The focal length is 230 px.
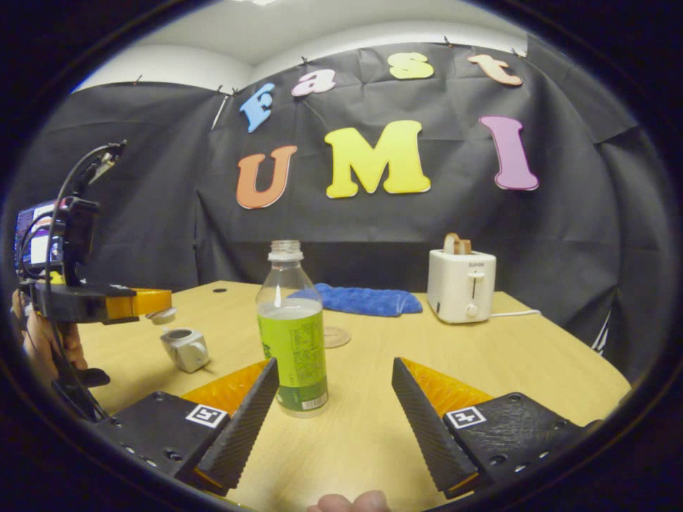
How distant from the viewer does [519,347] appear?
0.931 feet

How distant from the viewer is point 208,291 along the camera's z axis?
765mm

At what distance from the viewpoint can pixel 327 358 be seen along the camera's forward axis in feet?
1.108

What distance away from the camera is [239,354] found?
327 mm

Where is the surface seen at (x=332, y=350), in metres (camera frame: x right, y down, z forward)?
(-0.015, 0.188, 0.366)

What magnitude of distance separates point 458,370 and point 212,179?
135.2 centimetres

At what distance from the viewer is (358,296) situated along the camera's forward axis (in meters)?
0.630

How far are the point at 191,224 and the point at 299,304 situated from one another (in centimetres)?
122.8

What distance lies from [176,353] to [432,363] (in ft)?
1.277

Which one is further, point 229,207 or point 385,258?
point 229,207

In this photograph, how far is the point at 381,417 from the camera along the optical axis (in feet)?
0.621

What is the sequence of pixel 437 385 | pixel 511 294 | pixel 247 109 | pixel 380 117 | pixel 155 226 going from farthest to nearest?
1. pixel 247 109
2. pixel 155 226
3. pixel 380 117
4. pixel 511 294
5. pixel 437 385

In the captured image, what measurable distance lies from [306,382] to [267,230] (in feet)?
2.616

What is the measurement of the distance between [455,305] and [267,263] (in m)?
0.718

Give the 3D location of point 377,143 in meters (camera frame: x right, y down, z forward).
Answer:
(0.126, -0.448, 0.701)

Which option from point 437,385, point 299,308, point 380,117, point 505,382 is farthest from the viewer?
point 380,117

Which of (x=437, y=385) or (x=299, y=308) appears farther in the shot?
(x=299, y=308)

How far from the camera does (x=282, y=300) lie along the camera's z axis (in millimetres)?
180

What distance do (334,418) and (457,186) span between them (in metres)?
0.700

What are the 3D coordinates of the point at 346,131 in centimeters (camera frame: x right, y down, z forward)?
(1.8, -53.4, 74.5)

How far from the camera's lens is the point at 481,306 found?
0.409m

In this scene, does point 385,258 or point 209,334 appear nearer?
point 209,334

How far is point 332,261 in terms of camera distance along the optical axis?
0.782 metres
